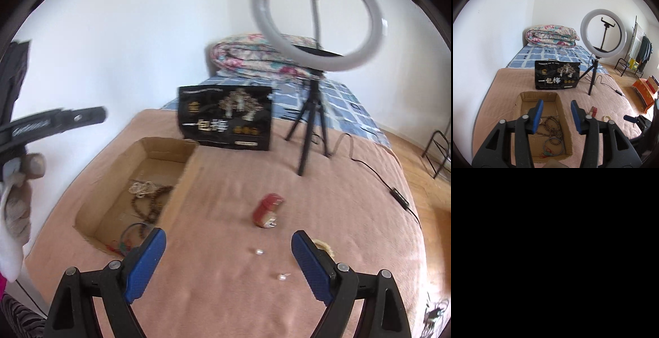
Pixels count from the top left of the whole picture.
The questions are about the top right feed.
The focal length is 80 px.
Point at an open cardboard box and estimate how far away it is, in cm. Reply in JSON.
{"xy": [518, 102], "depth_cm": 29.0}
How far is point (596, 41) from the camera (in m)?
1.456
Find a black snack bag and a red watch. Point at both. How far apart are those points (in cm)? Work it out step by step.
Black snack bag: pixel (557, 76), depth ≈ 40.5 cm
Red watch: pixel (593, 111), depth ≈ 29.5 cm
Difference across the image ≈ 21.9 cm
Depth difference = 40.5 − 29.5 = 11.0 cm
Total distance = √(difference across the image² + depth difference²) = √(21.9² + 11.0²) = 24.5 cm
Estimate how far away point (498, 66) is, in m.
0.456
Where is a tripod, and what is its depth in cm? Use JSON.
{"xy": [593, 74], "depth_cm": 40.8}
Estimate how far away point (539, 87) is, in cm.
41.1
